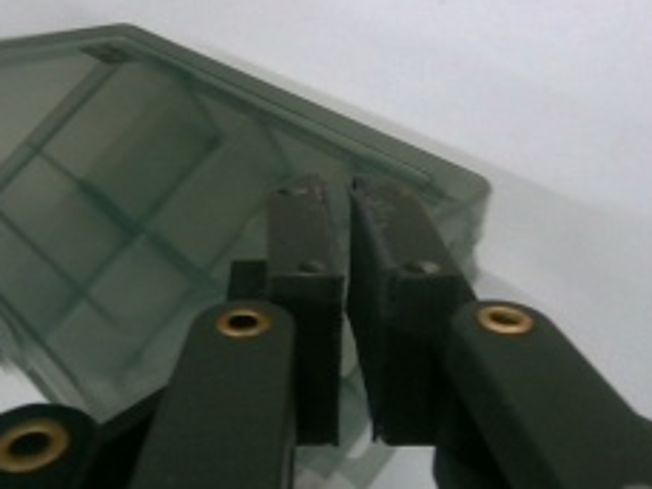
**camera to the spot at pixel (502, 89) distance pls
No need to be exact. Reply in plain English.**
From where the picture was taken, the spot at pixel (502, 89) is about 261 mm away.

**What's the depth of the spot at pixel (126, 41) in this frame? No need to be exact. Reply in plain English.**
The spot at pixel (126, 41) has a depth from the camera of 344 mm.

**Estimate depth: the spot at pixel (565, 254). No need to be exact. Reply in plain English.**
From the lens, the spot at pixel (565, 254) is about 220 mm away.

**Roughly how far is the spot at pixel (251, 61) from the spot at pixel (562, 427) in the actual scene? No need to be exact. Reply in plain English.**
distance from the spot at pixel (251, 61) to the spot at pixel (562, 427) is roughly 288 mm

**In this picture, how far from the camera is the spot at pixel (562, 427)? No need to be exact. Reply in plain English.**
The depth of the spot at pixel (562, 427) is 59 mm.

